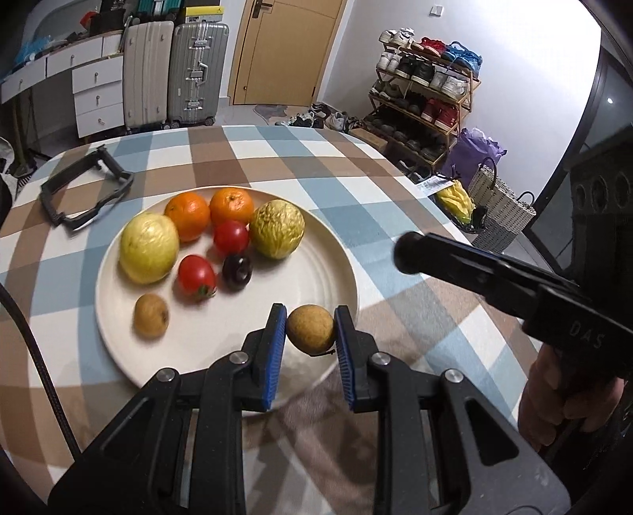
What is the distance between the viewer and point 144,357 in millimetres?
115

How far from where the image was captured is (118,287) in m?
0.137

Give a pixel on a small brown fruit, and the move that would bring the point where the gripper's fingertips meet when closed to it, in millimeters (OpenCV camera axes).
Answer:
(151,316), offset (-96, 7, -10)

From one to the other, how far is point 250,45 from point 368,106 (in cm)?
115.1

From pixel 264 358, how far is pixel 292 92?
250.3 centimetres

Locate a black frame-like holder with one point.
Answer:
[85,186]

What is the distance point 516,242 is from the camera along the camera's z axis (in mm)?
1523

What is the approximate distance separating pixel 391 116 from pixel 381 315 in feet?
5.615

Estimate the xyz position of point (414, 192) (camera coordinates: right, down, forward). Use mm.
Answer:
(179, -97, 387)

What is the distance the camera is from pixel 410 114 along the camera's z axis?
1254 mm

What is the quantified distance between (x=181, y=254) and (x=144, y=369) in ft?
0.337

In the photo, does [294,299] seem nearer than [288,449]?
No

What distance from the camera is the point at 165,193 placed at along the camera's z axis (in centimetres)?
23.6

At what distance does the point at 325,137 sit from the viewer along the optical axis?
1.504 feet

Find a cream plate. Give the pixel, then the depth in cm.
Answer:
(317,254), 21.7 cm

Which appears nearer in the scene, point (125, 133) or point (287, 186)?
point (287, 186)

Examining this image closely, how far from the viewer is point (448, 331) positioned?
0.202 m

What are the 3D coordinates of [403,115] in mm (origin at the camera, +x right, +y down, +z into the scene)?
(659, -939, 1452)

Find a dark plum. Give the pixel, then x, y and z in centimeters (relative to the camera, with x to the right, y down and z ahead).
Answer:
[236,269], at (-5.2, 1.5, 16.7)

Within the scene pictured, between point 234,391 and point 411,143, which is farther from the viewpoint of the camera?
point 411,143

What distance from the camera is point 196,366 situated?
13.0 centimetres
